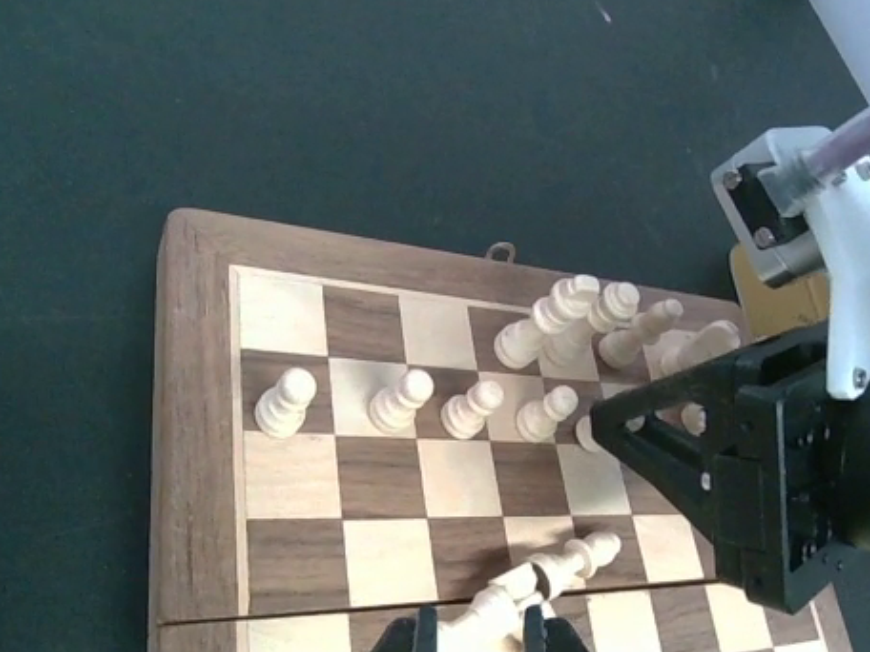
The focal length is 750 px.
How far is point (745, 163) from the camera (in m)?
0.21
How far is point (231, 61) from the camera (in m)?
0.33
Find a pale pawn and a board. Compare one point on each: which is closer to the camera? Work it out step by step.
Pale pawn: at (621, 346), depth ≈ 32.4 cm
Board: at (294, 546), depth ≈ 23.2 cm
Comparison: 23.2 < 32.4
Closer: board
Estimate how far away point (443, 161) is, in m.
0.37
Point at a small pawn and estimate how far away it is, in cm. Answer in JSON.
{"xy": [281, 405], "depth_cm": 23.3}
